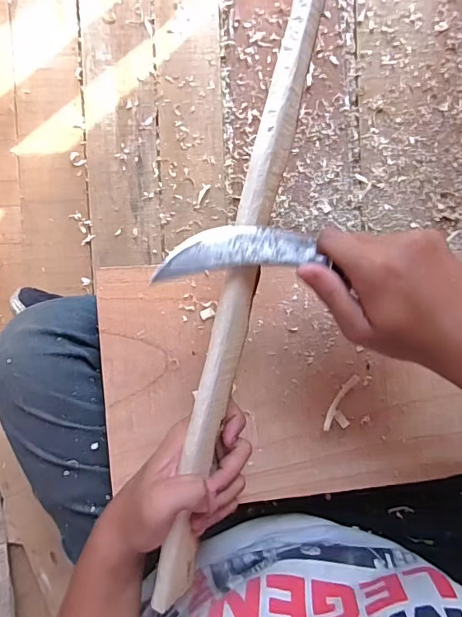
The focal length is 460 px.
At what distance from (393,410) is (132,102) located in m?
0.483

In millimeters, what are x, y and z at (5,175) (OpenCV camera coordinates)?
(-287, -170, 585)

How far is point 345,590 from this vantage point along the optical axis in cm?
36.0

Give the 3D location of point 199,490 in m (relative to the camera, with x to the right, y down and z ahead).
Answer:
(-0.020, 0.118, 0.306)

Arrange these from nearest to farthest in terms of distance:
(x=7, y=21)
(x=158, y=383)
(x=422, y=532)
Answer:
(x=158, y=383)
(x=422, y=532)
(x=7, y=21)

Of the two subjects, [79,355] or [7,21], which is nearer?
[79,355]

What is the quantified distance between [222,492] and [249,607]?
8.6 centimetres

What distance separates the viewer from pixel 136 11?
0.582 meters

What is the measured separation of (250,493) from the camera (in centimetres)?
39.9

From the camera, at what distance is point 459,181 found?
0.618m

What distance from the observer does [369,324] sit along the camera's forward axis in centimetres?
28.9

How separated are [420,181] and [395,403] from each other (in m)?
0.348

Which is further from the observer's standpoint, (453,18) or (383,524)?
(453,18)

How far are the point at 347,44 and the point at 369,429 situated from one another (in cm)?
50.2

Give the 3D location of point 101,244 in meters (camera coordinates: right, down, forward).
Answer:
(-0.167, -0.083, 0.595)

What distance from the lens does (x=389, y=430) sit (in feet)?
1.336

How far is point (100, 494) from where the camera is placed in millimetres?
411

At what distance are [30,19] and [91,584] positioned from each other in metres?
0.629

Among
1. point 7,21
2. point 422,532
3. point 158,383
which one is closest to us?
point 158,383

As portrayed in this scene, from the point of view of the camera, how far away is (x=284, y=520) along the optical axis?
445 millimetres

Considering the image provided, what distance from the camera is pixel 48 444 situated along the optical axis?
15.40 inches

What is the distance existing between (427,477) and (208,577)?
0.211m
